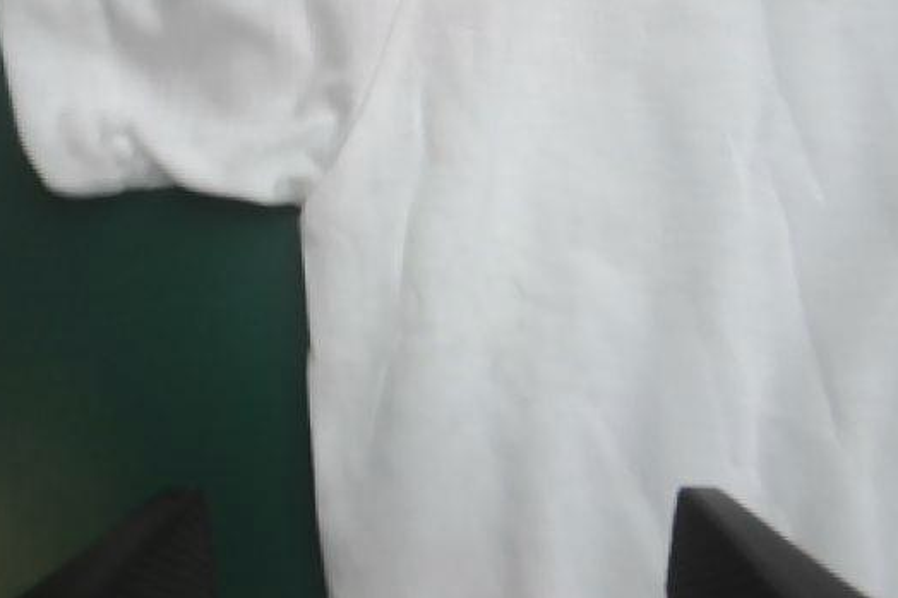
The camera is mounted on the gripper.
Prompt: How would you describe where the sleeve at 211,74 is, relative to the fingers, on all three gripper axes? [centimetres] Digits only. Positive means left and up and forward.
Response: 5.3, 5.6, 10.6

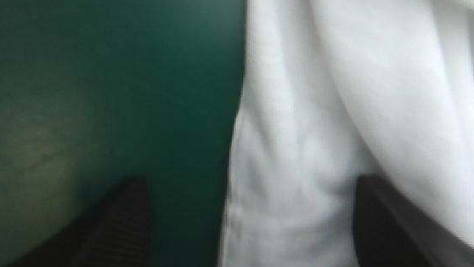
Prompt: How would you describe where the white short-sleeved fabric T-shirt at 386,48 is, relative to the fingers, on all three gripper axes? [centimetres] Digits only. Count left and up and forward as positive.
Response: -3.4, 4.4, 0.7

